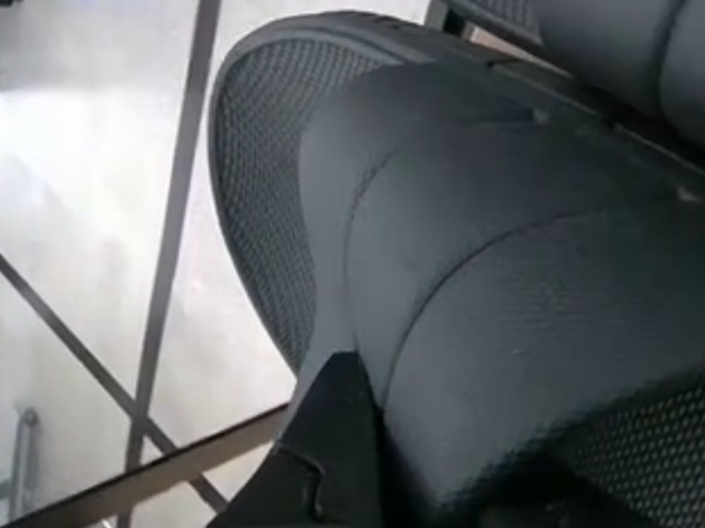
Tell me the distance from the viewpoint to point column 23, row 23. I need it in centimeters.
~207.8 cm
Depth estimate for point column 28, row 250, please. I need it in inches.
~91.6 in
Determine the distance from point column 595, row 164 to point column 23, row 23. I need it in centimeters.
~231.4 cm
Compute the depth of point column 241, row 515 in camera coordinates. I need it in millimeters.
~63 mm
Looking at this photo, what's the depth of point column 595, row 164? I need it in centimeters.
~10.3 cm
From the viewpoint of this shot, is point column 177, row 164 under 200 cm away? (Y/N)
Y
